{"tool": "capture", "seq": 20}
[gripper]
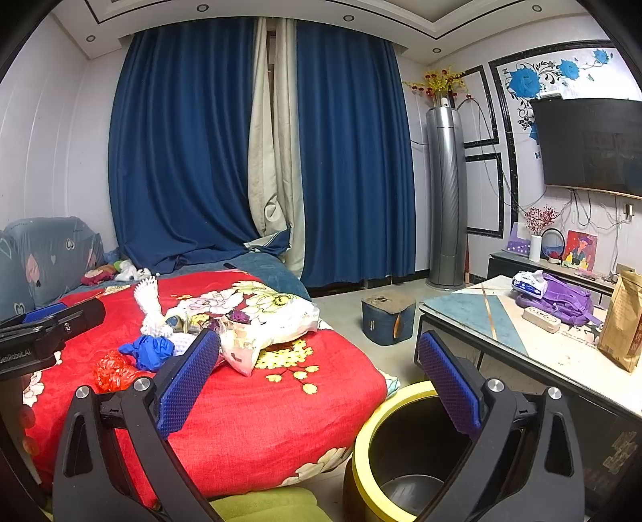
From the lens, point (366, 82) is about 1.8 m away.
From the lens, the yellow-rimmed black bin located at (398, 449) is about 0.3 m away.
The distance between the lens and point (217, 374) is 0.3 m.
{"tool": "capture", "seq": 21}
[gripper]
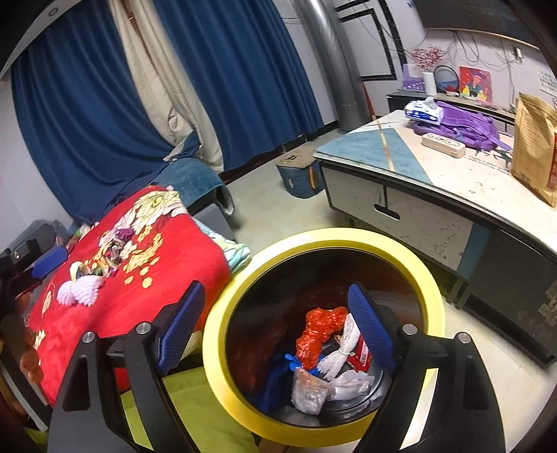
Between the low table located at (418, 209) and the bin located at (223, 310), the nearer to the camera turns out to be the bin.
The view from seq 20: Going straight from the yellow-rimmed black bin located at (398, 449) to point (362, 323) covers 1.3 m.
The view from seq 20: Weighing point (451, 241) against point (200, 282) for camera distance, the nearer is point (200, 282).
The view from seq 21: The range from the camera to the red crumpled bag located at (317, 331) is 0.4 m.
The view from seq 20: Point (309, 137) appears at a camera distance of 1.8 m.
